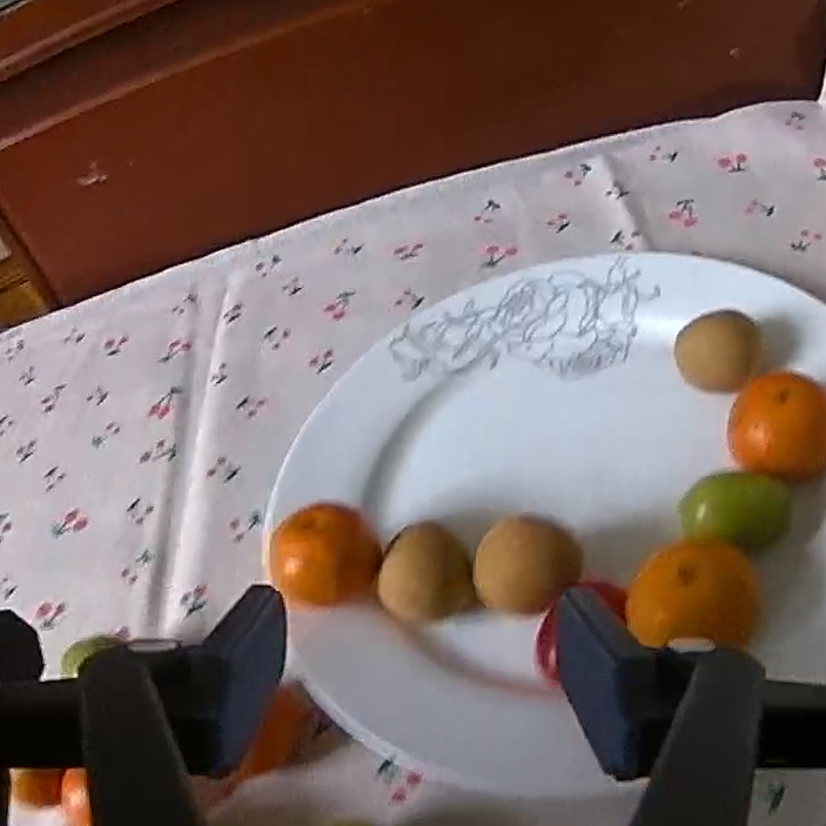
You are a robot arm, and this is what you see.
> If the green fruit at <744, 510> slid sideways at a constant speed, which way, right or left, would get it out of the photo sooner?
right
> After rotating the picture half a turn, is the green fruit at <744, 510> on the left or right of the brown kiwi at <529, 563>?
left
